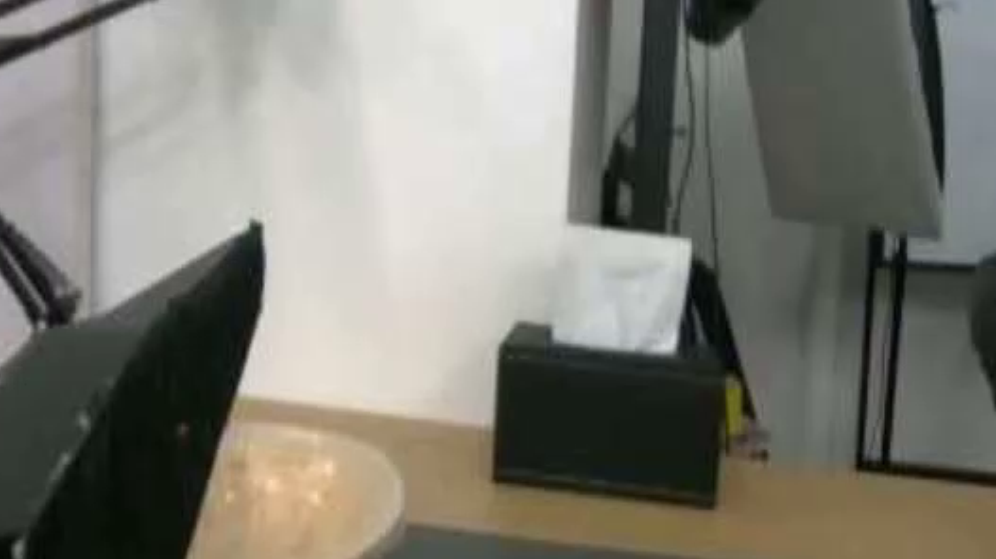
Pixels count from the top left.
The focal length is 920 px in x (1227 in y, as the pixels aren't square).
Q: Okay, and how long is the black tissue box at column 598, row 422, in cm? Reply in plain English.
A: The span of the black tissue box at column 598, row 422 along its longest direction is 19.5 cm.
